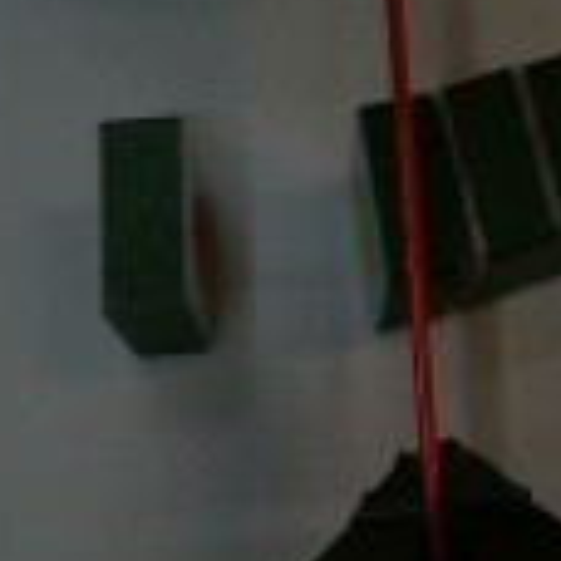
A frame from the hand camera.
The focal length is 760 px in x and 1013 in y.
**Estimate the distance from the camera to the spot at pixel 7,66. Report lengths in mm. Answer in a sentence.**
In this image, the depth of the spot at pixel 7,66 is roughly 213 mm.

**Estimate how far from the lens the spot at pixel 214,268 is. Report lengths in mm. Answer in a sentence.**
From the look of it, the spot at pixel 214,268 is 197 mm from the camera.

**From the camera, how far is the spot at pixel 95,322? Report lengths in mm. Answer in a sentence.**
The spot at pixel 95,322 is at a depth of 197 mm.

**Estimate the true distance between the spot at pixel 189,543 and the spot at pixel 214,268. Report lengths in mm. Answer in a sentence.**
A straight line from the spot at pixel 189,543 to the spot at pixel 214,268 would be 51 mm long.

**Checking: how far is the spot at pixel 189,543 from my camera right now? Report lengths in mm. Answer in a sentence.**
The spot at pixel 189,543 appears at a camera distance of 184 mm.

